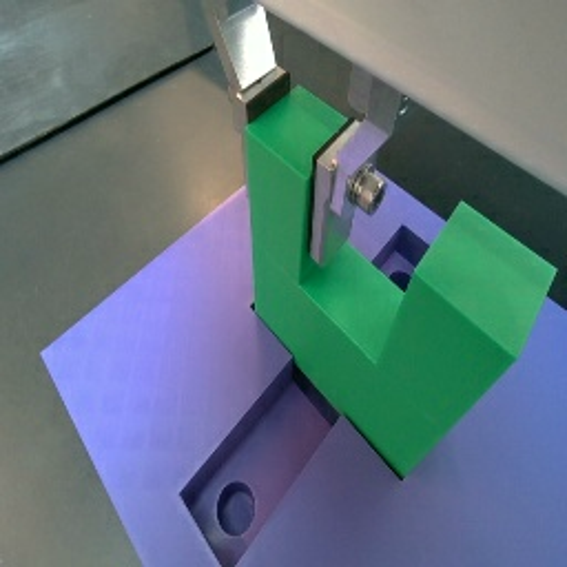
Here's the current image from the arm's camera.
> At what distance from the camera does the point at x=293, y=231 appear?
Approximately 0.133 metres
> At what distance from the camera does the point at x=213, y=388 appear?
Approximately 0.178 metres
> At what distance from the camera does the point at x=109, y=87 appear?
Approximately 0.389 metres
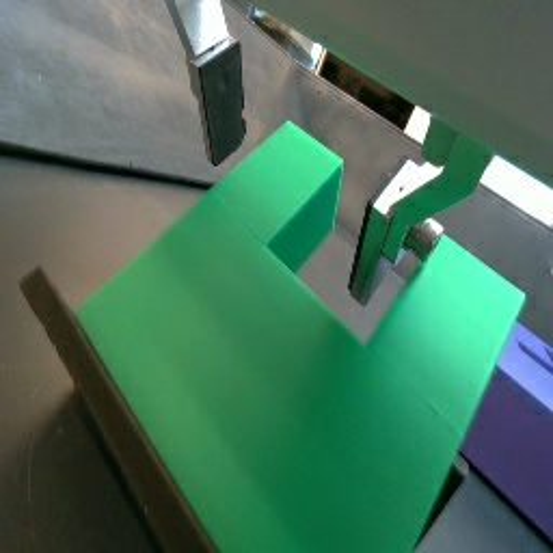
> At what distance from the camera does the point at x=78, y=363 appear?
Approximately 0.086 metres
> At what distance from the camera does the point at x=89, y=506 appear?
Approximately 0.098 metres
> At what distance from the camera does the point at x=70, y=119 appear?
Approximately 0.241 metres
